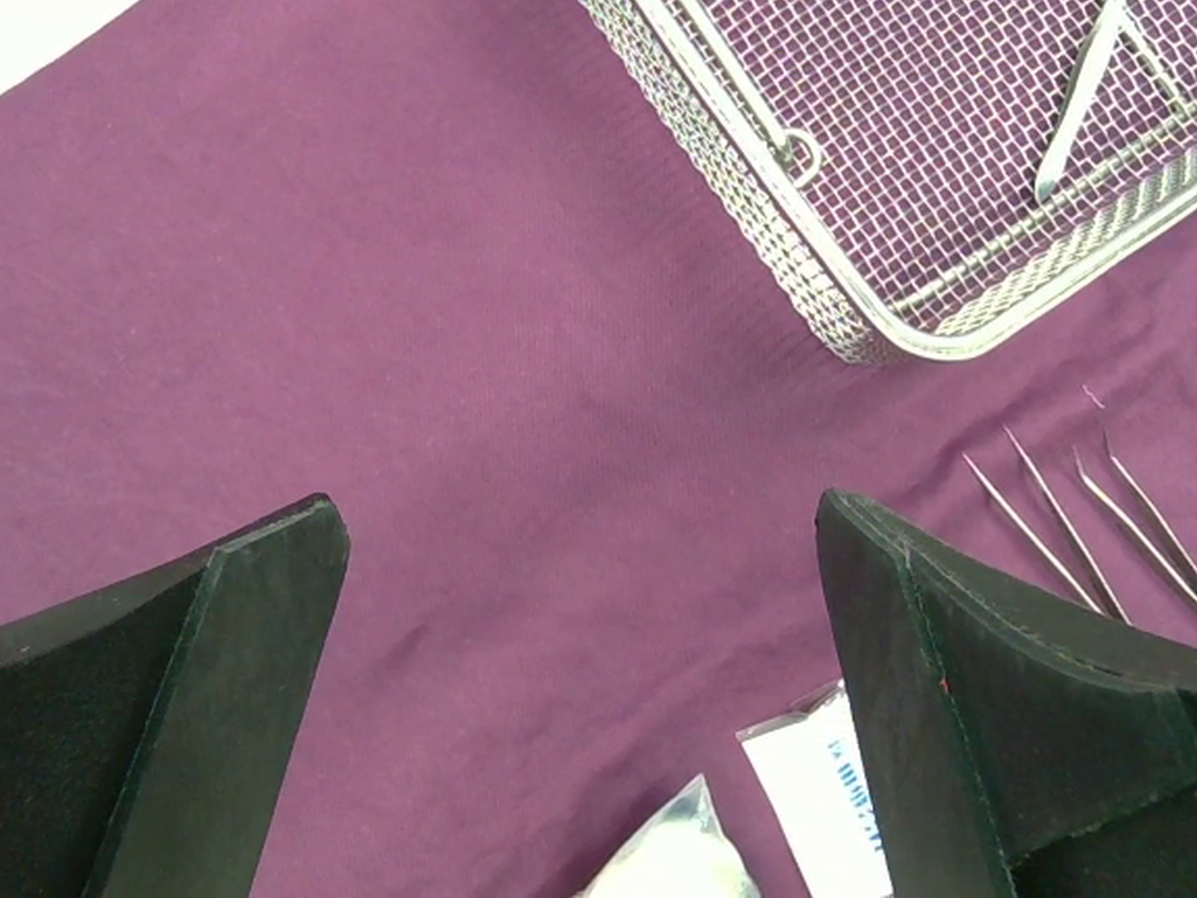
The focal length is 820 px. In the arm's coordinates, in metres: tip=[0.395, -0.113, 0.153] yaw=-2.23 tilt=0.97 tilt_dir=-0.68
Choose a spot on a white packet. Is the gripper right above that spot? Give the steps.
White packet: at (682, 855)
Spot straight below the gripper: (582, 501)
Error right in the picture ≈ 0.030 m
Error up in the picture ≈ -0.108 m
Picture right, in the arm's axes = (cos(yaw), sin(yaw)) = (cos(-2.23), sin(-2.23)) = (-0.612, -0.790)
Picture up, in the arm's axes = (-sin(yaw), cos(yaw)) = (0.790, -0.612)
Move = error right * picture right + error up * picture up = 0.030 * (-0.612, -0.790) + (-0.108) * (0.790, -0.612) = (-0.104, 0.042) m
New position = tip + move = (0.395, -0.113) + (-0.104, 0.042) = (0.291, -0.071) m
Length of the move = sqrt((-0.104)^2 + 0.042^2) = 0.112 m
Lined up (within 0.02 m)? 0.112 >= 0.02, so no
